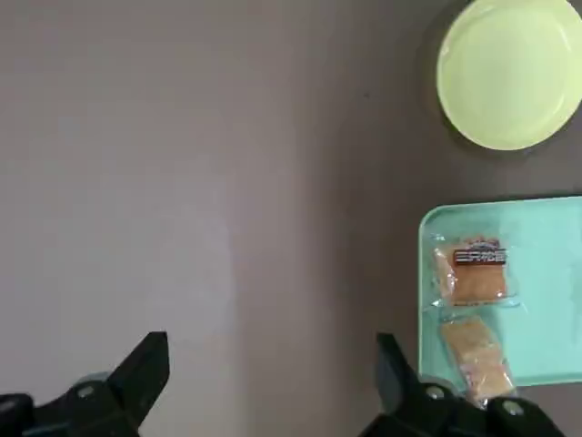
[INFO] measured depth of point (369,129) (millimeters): 443
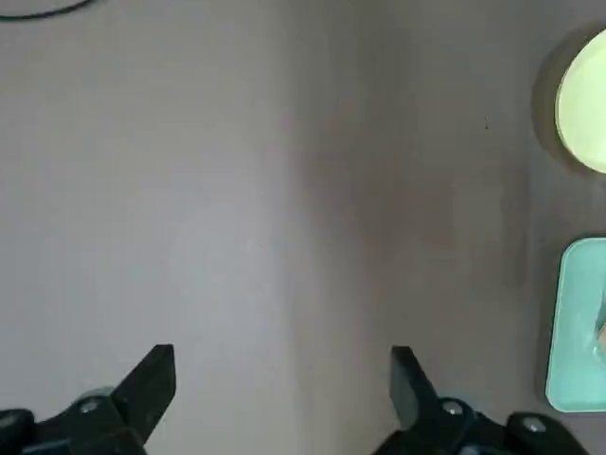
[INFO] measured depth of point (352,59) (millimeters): 456
